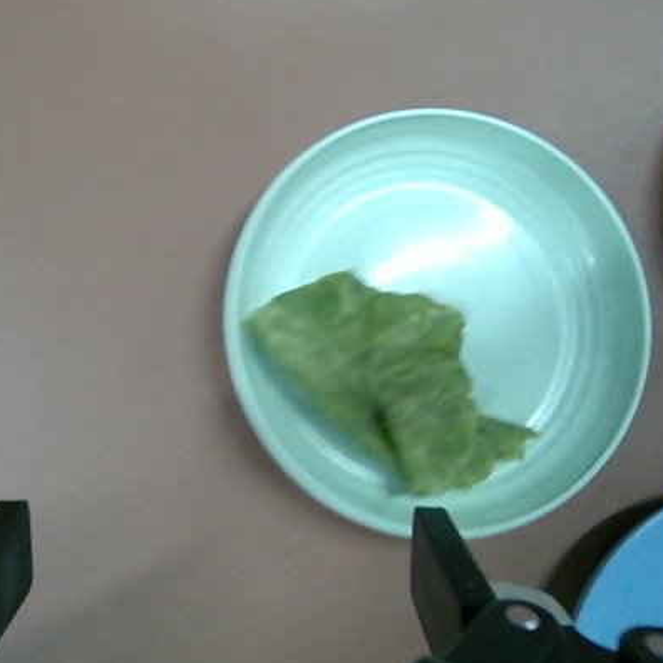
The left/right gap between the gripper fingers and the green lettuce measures 6.1 centimeters right.
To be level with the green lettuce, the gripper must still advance 13.3 centimeters.
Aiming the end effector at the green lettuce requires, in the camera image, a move up.
